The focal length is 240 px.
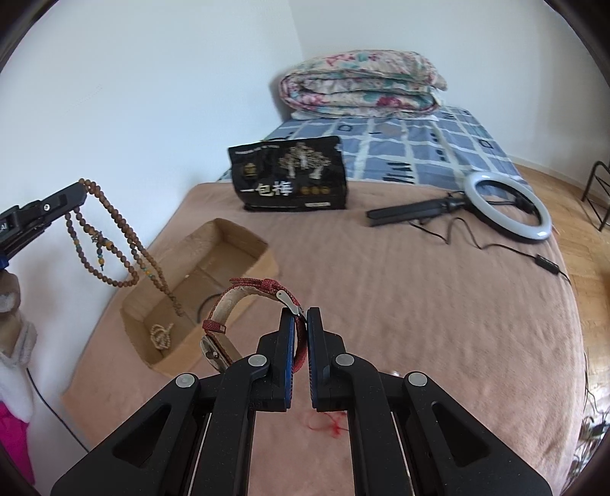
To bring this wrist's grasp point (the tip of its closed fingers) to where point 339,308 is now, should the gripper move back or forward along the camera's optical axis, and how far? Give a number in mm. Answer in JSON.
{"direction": "forward", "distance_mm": 194}

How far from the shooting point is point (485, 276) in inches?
11.56

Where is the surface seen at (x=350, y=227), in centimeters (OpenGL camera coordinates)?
(9.4, 4.8, -42.8)

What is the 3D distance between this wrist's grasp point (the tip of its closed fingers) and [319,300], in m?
0.214

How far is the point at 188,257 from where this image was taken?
0.416 metres

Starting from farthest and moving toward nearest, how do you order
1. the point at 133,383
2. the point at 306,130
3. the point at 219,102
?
the point at 306,130
the point at 219,102
the point at 133,383

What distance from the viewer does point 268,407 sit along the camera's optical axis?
66 mm

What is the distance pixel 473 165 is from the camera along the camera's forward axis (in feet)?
1.726

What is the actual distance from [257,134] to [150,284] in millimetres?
781

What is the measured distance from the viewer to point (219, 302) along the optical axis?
0.127m

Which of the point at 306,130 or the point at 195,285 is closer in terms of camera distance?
the point at 195,285

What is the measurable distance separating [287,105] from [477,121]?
1006 millimetres

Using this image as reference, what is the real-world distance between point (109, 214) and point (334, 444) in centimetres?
61.5

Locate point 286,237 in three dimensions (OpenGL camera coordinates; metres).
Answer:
(-0.026, 0.032, -0.445)

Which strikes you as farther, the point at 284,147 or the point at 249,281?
the point at 284,147

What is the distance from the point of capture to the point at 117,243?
447 millimetres

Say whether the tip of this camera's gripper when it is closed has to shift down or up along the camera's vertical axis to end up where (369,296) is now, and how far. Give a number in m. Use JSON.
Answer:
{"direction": "down", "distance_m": 0.025}

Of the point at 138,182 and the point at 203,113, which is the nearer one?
the point at 138,182

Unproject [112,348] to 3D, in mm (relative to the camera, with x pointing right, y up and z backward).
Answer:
(-383, -193, -337)

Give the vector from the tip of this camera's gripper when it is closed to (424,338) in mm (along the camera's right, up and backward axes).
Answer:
(162, -74, -133)

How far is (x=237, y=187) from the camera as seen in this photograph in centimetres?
48.0

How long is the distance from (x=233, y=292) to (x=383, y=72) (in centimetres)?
101.2

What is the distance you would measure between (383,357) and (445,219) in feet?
0.971

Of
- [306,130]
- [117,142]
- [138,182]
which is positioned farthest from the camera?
[306,130]

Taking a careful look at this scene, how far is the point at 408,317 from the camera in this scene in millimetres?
288

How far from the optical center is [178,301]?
38.0 cm

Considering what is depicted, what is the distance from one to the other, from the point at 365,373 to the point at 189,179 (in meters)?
0.722
